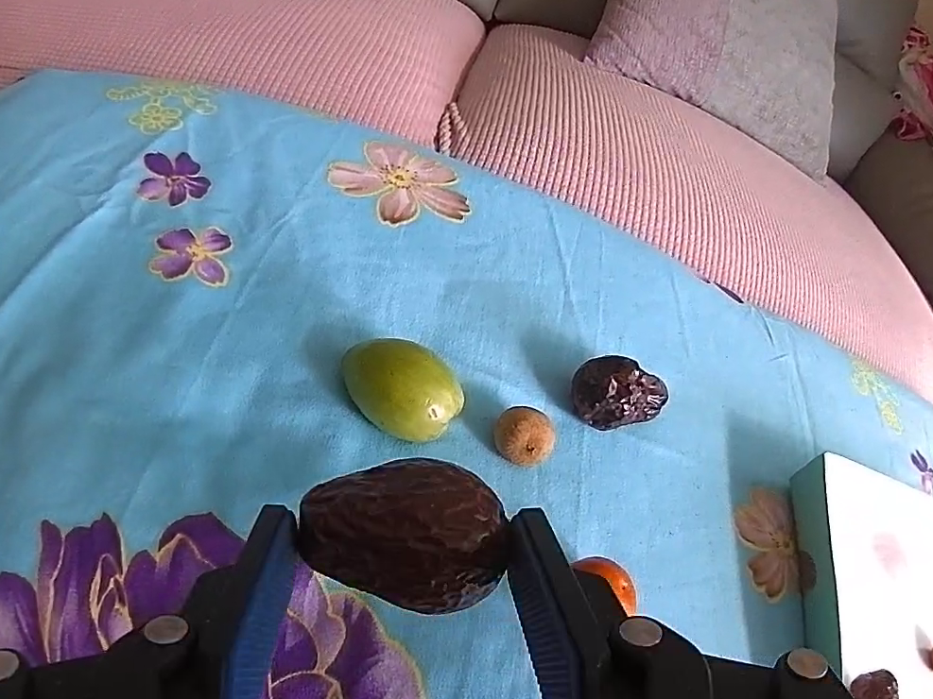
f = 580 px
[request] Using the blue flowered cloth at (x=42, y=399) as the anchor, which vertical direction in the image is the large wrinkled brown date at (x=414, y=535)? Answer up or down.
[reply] down
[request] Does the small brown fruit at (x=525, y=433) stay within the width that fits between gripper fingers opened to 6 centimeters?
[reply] yes
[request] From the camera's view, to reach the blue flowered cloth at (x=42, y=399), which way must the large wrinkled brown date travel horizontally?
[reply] left
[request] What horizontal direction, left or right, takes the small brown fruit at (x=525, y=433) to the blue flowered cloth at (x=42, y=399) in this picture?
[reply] left
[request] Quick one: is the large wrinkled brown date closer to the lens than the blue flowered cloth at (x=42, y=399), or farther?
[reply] closer
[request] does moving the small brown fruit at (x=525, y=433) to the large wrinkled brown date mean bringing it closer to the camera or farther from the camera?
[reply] closer
